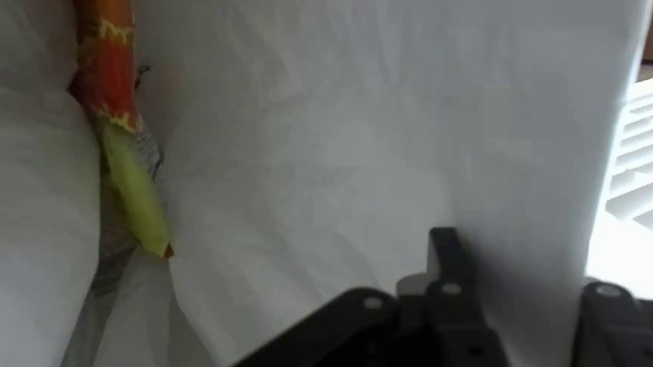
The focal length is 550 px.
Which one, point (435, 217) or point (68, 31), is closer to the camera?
point (435, 217)

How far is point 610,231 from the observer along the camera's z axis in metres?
0.497

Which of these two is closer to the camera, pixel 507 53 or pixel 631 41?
pixel 631 41

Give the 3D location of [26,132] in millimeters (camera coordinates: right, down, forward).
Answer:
(-111, -19, 215)

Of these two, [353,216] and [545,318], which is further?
[353,216]

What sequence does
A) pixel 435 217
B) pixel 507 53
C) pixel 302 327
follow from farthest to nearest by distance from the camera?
pixel 435 217, pixel 507 53, pixel 302 327

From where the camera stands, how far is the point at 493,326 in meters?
0.137

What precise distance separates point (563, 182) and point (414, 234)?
0.062 meters

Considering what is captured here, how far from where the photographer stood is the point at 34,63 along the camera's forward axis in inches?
8.94

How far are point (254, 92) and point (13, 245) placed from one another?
0.345ft

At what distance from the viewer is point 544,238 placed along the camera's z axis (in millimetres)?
131

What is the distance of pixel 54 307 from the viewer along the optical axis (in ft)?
0.645

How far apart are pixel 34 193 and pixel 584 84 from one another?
18.5 centimetres

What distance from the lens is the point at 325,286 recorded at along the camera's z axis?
209mm

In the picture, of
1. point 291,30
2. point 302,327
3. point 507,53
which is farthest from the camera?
point 291,30

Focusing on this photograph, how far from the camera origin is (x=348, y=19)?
19.8cm

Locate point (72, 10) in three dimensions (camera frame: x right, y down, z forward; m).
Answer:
(-0.107, -0.073, 0.246)

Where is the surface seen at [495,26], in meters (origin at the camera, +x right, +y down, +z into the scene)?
(0.044, -0.041, 0.142)

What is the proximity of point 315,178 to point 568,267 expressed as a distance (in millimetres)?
111

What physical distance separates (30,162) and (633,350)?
0.669ft

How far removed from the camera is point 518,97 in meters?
0.136

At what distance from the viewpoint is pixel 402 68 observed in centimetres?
17.9

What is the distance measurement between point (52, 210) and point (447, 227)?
0.475 ft
